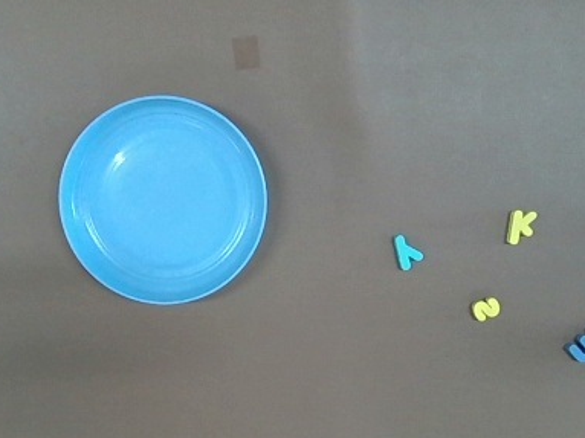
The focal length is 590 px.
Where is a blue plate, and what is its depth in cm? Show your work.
Location: (165, 197)
Opposite edges: (58, 199), (268, 199)
Apparent size = 268 − 58 = 210 px
Physical size ≈ 19.9 cm
Depth = focal length × physical size ÷ apparent size = 590 × 19.9 ÷ 210 = 55.9 cm
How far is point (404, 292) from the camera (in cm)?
58.6
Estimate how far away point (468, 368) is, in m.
0.59
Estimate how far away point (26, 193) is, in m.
0.59
